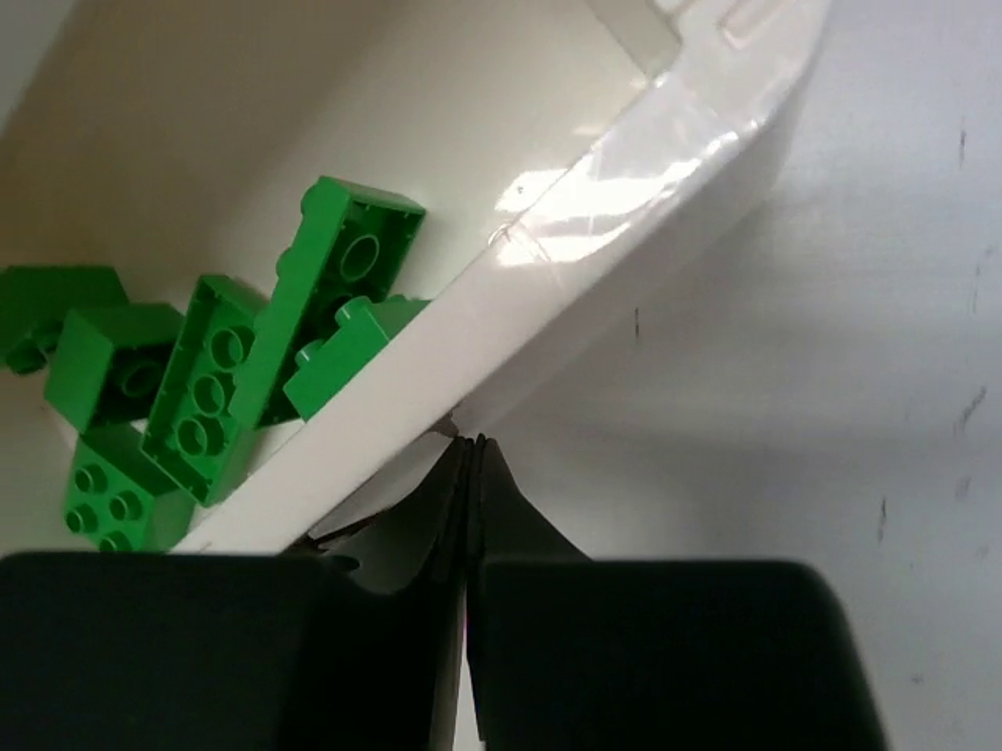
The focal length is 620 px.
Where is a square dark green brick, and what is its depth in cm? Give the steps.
Location: (110, 363)
Edges: (90, 427), (129, 305)
Size in the image = √((129 − 90)² + (427 − 305)²) = 128 px
Real size ≈ 3.9 cm
Depth = focal length × real size / size in the image = 620 × 3.9 / 128 = 18.9 cm
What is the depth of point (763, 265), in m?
0.205
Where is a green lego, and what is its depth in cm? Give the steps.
Location: (356, 233)
Edges: (267, 424), (372, 188)
Size in the image = √((372 − 267)² + (424 − 188)²) = 258 px
Real size ≈ 6.7 cm
Depth = focal length × real size / size in the image = 620 × 6.7 / 258 = 16.1 cm
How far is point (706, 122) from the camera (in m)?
0.074
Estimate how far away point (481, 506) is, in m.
0.101
